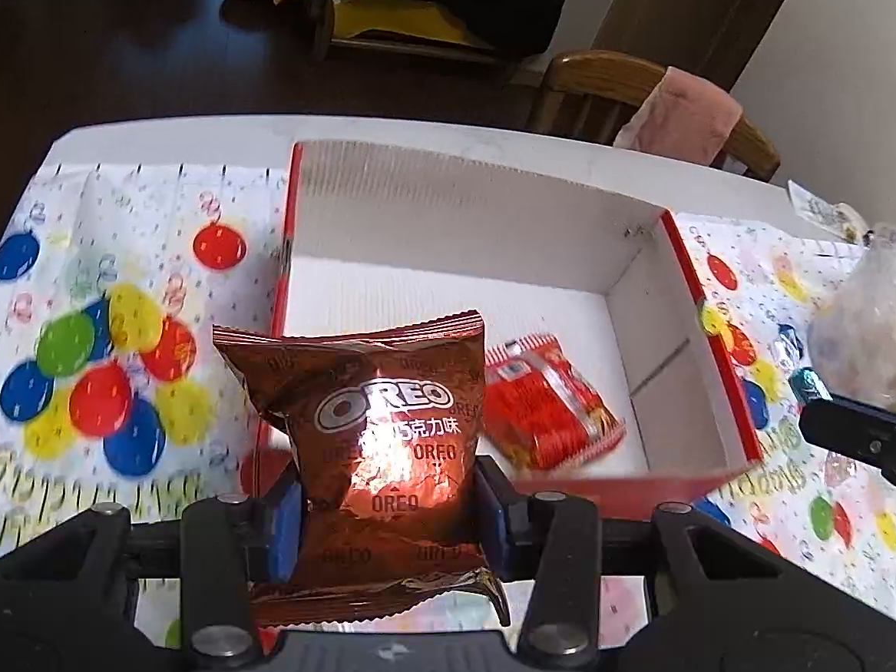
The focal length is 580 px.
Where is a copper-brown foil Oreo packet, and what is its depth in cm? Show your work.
Position in the image: (378, 412)
Edge pixels: (348, 335), (373, 617)
Apparent size = sqrt((373 - 348)**2 + (617 - 335)**2) = 283 px
Actual size ~ 7.3 cm
Depth = focal length * actual size / apparent size = 580 * 7.3 / 283 = 15.0 cm
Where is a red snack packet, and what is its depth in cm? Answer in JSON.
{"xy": [543, 416], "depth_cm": 35.9}
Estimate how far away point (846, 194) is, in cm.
86.7
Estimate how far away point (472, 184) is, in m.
0.387
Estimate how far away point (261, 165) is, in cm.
48.5
